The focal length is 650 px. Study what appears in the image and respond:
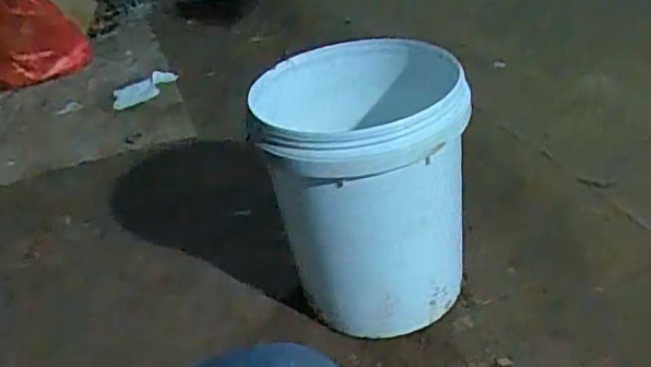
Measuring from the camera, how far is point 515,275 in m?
1.03

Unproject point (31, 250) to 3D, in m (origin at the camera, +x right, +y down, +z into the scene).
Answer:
(-0.532, 0.121, 1.184)

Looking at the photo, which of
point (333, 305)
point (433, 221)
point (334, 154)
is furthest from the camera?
point (333, 305)

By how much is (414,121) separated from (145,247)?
592 mm

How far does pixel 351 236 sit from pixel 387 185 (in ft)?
0.36

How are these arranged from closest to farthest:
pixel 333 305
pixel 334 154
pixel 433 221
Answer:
1. pixel 334 154
2. pixel 433 221
3. pixel 333 305

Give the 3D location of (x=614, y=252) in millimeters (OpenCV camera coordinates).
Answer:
(463, 111, 1049)

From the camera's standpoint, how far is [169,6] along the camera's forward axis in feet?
6.65

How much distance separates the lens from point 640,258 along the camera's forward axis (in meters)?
1.03

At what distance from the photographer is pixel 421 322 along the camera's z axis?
98.2 cm

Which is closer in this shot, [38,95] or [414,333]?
[414,333]

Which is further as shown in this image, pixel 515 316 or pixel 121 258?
pixel 121 258

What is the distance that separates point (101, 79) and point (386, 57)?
104.1 centimetres

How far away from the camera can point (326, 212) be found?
0.89 meters

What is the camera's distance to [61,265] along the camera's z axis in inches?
46.45

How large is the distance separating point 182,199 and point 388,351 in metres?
0.43

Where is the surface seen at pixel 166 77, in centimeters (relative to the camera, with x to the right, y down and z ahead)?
(-39.5, -26.4, 162.5)

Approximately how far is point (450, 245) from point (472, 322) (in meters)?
0.14

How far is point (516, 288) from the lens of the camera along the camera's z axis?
1008 mm

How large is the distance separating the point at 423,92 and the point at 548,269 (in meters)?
0.34

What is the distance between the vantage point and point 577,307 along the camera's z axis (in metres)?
0.97

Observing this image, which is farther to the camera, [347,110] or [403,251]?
[347,110]

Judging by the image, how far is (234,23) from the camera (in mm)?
2095
